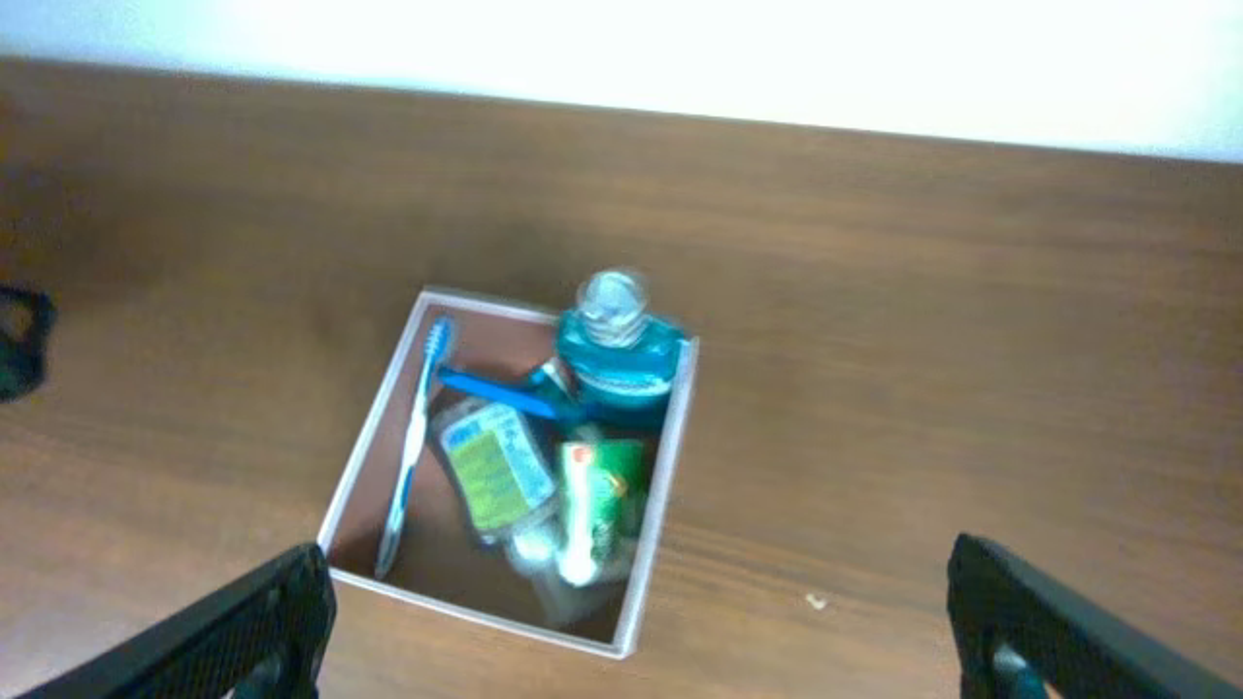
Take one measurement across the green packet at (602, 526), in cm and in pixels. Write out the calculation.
True span ≈ 8.8 cm
Edges: (601, 582), (604, 442)
Apparent span = sqrt((604 - 601)^2 + (582 - 442)^2) = 140 px
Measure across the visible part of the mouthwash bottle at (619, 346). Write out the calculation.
True span ≈ 7.2 cm
Edges: (558, 331), (676, 361)
Apparent span = sqrt((676 - 558)^2 + (361 - 331)^2) = 122 px
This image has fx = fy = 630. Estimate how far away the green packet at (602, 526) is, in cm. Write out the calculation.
Distance from the camera = focal length * true span / apparent span = 630 * 8.8 / 140 = 39.6 cm
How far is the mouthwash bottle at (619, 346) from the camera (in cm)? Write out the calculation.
Distance from the camera = focal length * true span / apparent span = 630 * 7.2 / 122 = 37.2 cm
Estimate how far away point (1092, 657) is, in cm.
6.3
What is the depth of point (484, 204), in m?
0.595
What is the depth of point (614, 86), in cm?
61.0
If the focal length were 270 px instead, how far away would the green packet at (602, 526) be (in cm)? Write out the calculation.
Distance from the camera = focal length * true span / apparent span = 270 * 8.8 / 140 = 17.0 cm
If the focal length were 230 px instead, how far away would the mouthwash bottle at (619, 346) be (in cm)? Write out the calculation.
Distance from the camera = focal length * true span / apparent span = 230 * 7.2 / 122 = 13.6 cm
